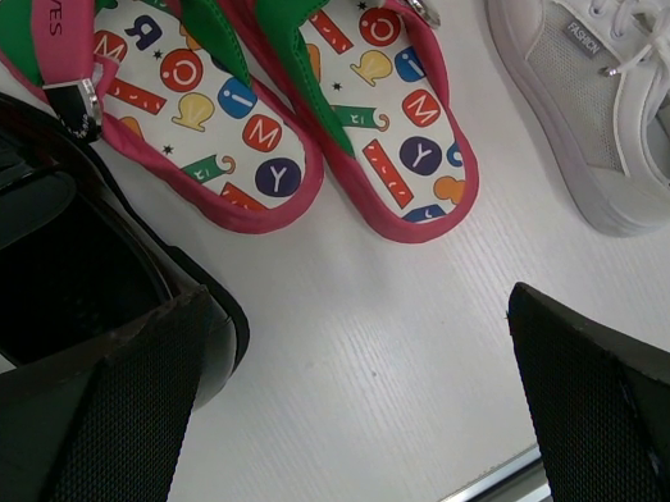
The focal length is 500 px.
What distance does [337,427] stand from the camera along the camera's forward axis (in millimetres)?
342

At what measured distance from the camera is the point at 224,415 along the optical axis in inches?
13.27

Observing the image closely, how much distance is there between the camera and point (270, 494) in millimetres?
340

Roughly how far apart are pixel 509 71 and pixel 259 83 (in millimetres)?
176

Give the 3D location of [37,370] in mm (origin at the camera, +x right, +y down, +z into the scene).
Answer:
(-52, 21, 90)

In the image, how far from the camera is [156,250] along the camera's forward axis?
0.919 ft

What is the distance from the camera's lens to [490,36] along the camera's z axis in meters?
0.347

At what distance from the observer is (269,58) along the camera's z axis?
1.041 ft

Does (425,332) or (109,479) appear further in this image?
(425,332)

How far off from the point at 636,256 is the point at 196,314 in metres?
0.340

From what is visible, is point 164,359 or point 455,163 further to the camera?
point 455,163

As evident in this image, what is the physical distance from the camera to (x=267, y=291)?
13.30 inches

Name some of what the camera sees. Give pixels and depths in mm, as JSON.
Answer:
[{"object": "glossy black dress shoe", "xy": [39, 260], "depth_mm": 291}]

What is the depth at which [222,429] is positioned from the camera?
337 millimetres

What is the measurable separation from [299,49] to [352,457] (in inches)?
10.31

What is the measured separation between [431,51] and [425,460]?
26.9 centimetres

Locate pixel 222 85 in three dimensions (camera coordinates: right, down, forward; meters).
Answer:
(-0.067, -0.099, 0.298)

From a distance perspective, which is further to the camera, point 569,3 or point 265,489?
point 265,489
